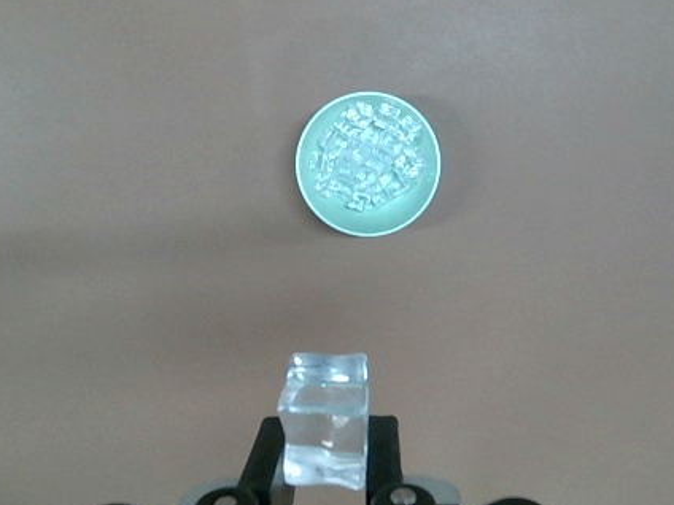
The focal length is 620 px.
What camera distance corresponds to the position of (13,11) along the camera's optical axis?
607 millimetres

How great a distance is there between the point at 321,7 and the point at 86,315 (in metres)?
0.405

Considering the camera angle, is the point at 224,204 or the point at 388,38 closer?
the point at 388,38

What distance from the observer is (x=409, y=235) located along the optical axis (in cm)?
63.3

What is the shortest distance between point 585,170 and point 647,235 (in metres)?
0.096

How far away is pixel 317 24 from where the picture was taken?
593mm

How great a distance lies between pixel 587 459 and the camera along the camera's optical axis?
678mm

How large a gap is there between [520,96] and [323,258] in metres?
0.258

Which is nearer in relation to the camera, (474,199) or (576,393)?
(474,199)

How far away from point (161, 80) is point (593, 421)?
582mm

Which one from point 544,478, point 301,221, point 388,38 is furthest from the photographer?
point 544,478

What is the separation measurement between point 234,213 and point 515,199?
289 millimetres

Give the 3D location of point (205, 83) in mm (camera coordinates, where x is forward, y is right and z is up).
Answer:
(612, -130, 169)

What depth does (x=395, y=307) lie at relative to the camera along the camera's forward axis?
65.1 cm

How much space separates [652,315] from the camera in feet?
2.088

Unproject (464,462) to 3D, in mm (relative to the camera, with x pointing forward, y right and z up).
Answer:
(686, 143, -234)

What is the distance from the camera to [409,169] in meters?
0.592

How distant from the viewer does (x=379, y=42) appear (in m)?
0.592

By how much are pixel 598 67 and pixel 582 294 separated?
23.3 cm

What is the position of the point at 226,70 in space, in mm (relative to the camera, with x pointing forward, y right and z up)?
(608, -109, 181)

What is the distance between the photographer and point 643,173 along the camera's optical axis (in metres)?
0.605

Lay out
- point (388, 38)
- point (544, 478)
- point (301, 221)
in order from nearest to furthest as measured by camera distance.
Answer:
point (388, 38) → point (301, 221) → point (544, 478)

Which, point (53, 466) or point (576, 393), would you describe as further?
point (53, 466)
